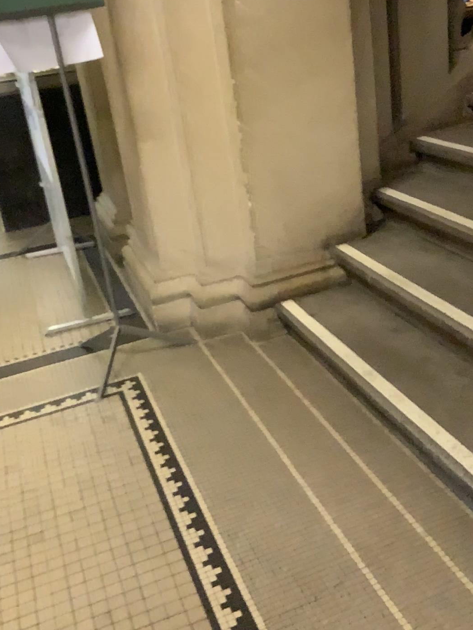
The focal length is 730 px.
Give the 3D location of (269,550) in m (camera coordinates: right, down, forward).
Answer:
(0.09, 0.63, 2.02)

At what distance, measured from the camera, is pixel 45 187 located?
10.3ft

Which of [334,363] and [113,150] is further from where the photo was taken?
[113,150]

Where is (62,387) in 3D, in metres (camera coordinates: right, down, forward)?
(-0.70, 0.29, 2.98)

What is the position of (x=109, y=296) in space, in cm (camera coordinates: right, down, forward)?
(-64, -10, 369)

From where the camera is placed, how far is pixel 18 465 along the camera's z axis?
99.9 inches

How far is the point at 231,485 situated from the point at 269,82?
1546 mm

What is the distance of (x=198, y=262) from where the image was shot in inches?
128

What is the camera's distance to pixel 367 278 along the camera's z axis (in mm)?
2997

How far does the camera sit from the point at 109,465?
8.12ft

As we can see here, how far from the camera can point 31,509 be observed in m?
2.31

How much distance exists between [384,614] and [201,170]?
6.32 feet

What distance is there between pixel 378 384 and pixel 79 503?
1.02 metres

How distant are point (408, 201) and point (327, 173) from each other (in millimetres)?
368

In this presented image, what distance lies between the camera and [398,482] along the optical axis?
7.22ft

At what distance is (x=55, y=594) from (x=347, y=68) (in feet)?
7.24

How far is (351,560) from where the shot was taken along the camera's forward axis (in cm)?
194

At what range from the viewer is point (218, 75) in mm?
2878

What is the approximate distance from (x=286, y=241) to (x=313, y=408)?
0.81 m
